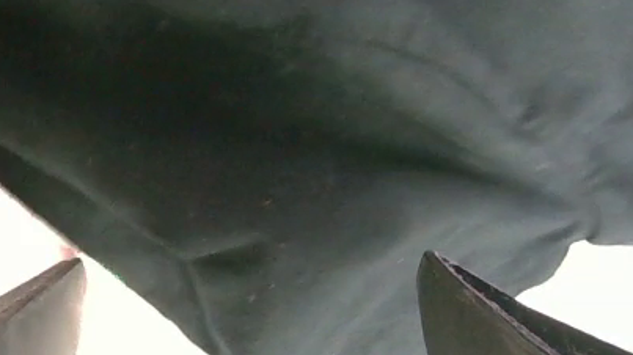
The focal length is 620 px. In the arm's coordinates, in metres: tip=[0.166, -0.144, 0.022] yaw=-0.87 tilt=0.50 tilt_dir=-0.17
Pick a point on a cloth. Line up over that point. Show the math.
Cloth: pixel (294, 54)
Going straight down, the gripper lands at: (232, 248)
Offset right in the image ≈ 0.018 m
Offset up in the image ≈ 0.048 m
Image right, in the arm's axes = (cos(yaw), sin(yaw)) = (cos(-0.87), sin(-0.87)) = (0.645, -0.764)
Image up, in the arm's axes = (-sin(yaw), cos(yaw)) = (0.764, 0.645)
Move = offset right × image right + offset up × image up = 0.018 × (0.645, -0.764) + 0.048 × (0.764, 0.645) = (0.048, 0.017) m
Goal = tip + move = (0.166, -0.144) + (0.048, 0.017) = (0.214, -0.127) m
Length of the move = √(0.048² + 0.017²) = 0.051 m
Lined up before the move (within 0.02 m)? 0.051 ≥ 0.02, so no
